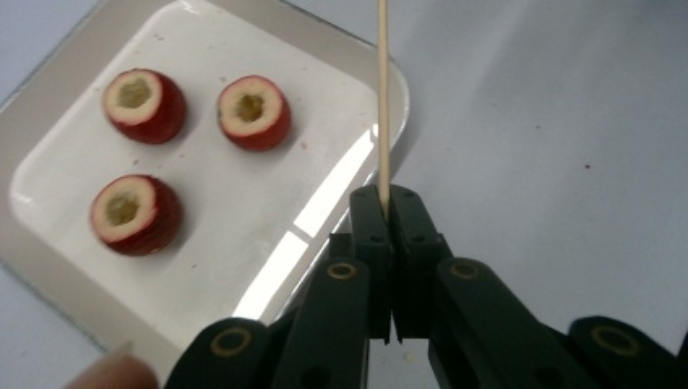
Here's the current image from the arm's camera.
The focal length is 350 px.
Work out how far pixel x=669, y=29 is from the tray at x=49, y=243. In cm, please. 28.8 cm
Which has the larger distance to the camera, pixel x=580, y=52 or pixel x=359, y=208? pixel x=580, y=52
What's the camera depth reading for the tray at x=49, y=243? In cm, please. 14.9 cm
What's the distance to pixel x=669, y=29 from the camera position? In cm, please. 15.8 cm
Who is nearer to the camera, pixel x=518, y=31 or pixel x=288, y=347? pixel x=288, y=347
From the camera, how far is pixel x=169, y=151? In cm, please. 15.6 cm
